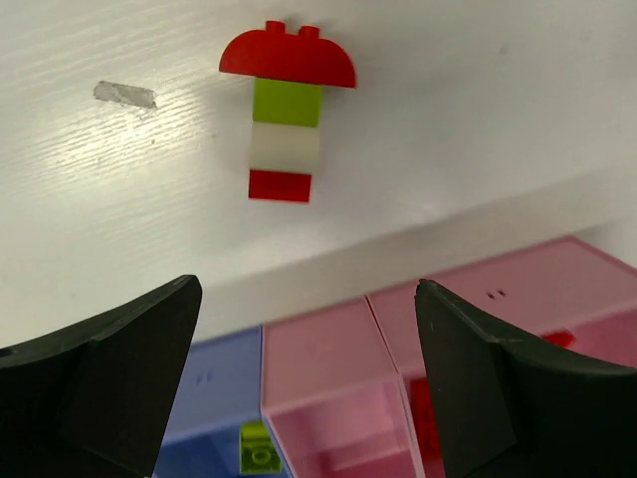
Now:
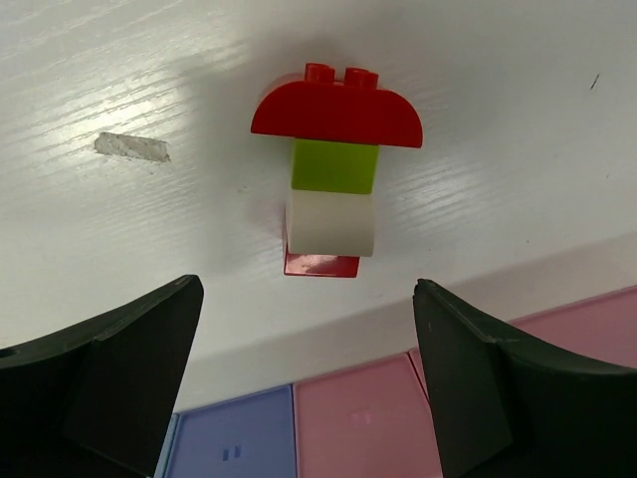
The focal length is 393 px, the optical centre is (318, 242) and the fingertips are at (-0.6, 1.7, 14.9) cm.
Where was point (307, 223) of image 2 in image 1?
[264, 146]
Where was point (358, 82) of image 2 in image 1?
[306, 34]
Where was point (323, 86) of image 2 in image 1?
[277, 34]
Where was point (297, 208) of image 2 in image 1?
[256, 138]
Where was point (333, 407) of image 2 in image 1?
[297, 341]
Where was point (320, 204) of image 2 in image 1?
[276, 132]
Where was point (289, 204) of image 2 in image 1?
[251, 138]
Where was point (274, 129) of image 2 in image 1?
[238, 69]
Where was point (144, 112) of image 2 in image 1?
[136, 63]
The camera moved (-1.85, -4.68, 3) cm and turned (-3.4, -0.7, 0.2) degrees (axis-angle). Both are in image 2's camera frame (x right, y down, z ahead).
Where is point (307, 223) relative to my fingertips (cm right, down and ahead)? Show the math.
Match in image 1: (264, 146)
Lens distortion: small
Corrected for the turn = (264, 146) rotated by (3.4, 0.7, -0.2) degrees = (268, 121)
Disparity in y = 121 − 223 = -102 px
Pixels from centre = 121 − 242 = -121 px
Depth = (focal length × move down − pixels from centre × move ahead) / disparity = (393 × (-4.68) − (-121) × 3) / (-102) = (-1839.24 − (-363)) / (-102) = -1476.24 / (-102) = 14.5 cm
Right of the camera = (x − centre x) × depth / focal length = (307 − 318) × 14.5 / 393 = -0.4 cm
Down from the camera = (y − centre y) × depth / focal length = (223 − 242) × 14.5 / 393 = -0.7 cm
From the fingertips = (right, down, depth) − fingertips = (-0.4, -0.7, 14.5) − (-0.6, 1.7, 14.9) = (0.2, -2.4, -0.4) cm
Would the fingertips close on that exact spot? no
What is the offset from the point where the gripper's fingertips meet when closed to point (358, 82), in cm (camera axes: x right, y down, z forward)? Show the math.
Match in image 1: (306, 34)
Lens distortion: small
Corrected for the turn = (306, 34) rotated by (3.4, 0.7, -0.2) degrees = (310, 3)
Disparity in y = 3 − 82 = -79 px
Pixels from centre = 3 − 242 = -239 px
Depth = (focal length × move down − pixels from centre × move ahead) / disparity = (393 × (-4.68) − (-239) × 3) / (-79) = (-1839.24 − (-717)) / (-79) = -1122.24 / (-79) = 14.2 cm
Right of the camera = (x − centre x) × depth / focal length = (358 − 318) × 14.2 / 393 = 1.4 cm
Down from the camera = (y − centre y) × depth / focal length = (82 − 242) × 14.2 / 393 = -5.8 cm
From the fingertips = (right, down, depth) − fingertips = (1.4, -5.8, 14.2) − (-0.6, 1.7, 14.9) = (2.0, -7.5, -0.7) cm
Would the fingertips close on that exact spot? no
